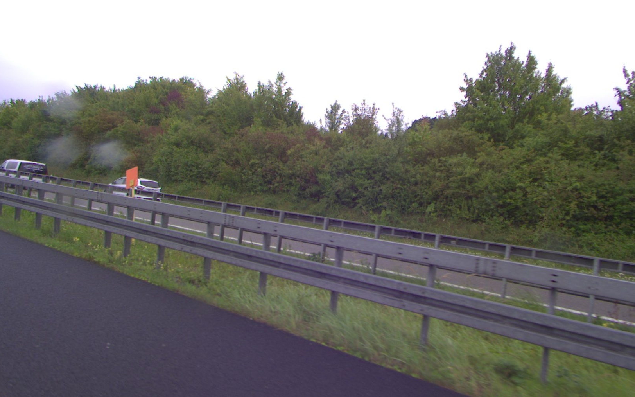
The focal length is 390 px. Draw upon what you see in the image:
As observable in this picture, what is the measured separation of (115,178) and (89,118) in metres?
9.28

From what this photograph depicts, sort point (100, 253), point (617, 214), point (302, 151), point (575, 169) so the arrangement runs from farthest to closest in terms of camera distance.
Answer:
1. point (302, 151)
2. point (575, 169)
3. point (617, 214)
4. point (100, 253)

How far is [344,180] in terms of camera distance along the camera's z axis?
24.8m

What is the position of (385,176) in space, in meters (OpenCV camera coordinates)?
(4.44, -1.34, 24.78)

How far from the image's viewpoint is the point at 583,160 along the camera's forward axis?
1860 cm

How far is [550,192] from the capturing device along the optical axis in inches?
733

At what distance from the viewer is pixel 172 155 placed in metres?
35.7

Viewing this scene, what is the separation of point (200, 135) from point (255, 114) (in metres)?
5.08

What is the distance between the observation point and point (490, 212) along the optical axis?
2029 centimetres

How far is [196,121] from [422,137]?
2387 cm

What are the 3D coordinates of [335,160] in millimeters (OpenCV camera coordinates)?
(1280, -2551, 27232)

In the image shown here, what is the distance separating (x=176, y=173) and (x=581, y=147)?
3035cm

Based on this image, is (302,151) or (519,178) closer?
(519,178)

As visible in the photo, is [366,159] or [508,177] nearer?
[508,177]

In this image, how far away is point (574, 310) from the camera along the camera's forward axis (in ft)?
24.0

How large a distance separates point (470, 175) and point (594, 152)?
644 cm

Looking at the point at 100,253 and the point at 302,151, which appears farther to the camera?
the point at 302,151

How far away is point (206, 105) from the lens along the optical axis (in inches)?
1614

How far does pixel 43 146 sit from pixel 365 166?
44896mm

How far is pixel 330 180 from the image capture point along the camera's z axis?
25.7 metres

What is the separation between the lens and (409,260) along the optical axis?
4.54 metres

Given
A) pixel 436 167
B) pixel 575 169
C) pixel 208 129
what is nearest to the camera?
pixel 575 169

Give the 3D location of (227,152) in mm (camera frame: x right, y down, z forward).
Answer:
(-7317, -3618, 32258)
